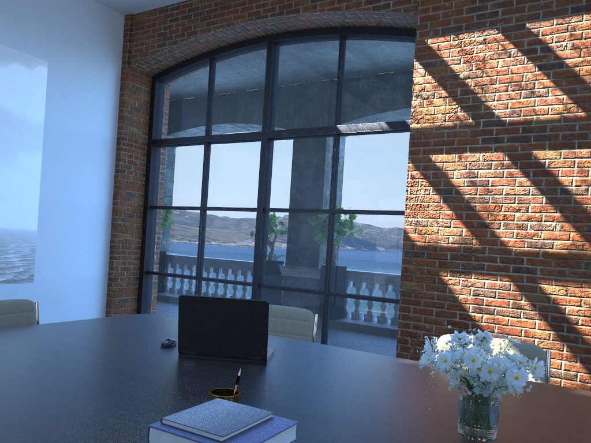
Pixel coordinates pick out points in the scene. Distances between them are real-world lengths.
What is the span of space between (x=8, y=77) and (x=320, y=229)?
347cm

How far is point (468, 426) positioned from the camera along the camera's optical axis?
4.80ft

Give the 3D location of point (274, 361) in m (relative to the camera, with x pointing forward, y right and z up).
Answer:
(2.27, -0.09, -0.53)

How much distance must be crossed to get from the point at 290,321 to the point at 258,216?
247 centimetres

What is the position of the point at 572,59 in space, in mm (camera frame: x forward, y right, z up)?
(3700, 2002, 1323)

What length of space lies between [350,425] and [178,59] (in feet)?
18.5

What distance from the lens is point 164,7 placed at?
19.5 ft

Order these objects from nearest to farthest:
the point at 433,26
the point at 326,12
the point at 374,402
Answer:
the point at 374,402 < the point at 433,26 < the point at 326,12

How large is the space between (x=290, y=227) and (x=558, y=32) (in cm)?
297

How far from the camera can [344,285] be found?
511 centimetres

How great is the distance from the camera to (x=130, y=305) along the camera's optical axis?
6.42 meters

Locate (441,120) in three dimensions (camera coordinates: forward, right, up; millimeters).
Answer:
(4178, 1195, 990)

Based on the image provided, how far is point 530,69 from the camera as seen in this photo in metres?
3.84

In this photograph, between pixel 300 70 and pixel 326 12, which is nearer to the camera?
pixel 326 12

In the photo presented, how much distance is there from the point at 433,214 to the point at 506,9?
5.48 ft

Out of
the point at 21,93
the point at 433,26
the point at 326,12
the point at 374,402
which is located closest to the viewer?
the point at 374,402

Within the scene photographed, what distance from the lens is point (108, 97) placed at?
240 inches

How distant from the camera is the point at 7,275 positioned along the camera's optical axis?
5184 mm

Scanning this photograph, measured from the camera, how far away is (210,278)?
597 cm

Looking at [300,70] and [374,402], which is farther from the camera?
[300,70]

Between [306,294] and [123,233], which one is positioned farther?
[123,233]

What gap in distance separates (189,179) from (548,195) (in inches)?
159

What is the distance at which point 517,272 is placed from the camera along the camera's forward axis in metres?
3.84
